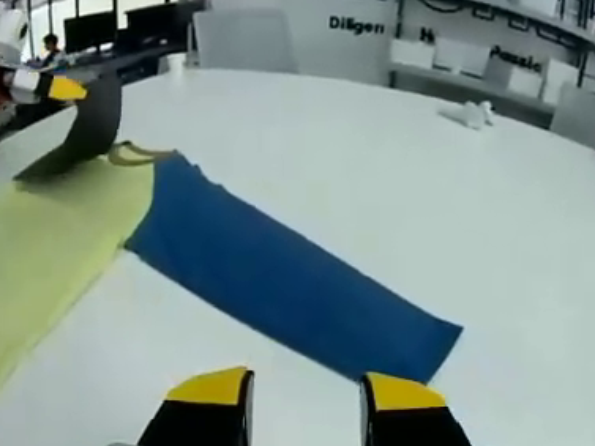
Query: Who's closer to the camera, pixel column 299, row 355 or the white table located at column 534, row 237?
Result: pixel column 299, row 355
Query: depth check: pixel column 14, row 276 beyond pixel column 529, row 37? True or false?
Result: false
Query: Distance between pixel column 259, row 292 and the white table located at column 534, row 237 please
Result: 341 mm
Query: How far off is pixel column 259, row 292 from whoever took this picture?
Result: 272 mm
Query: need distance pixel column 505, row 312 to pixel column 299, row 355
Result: 189 mm
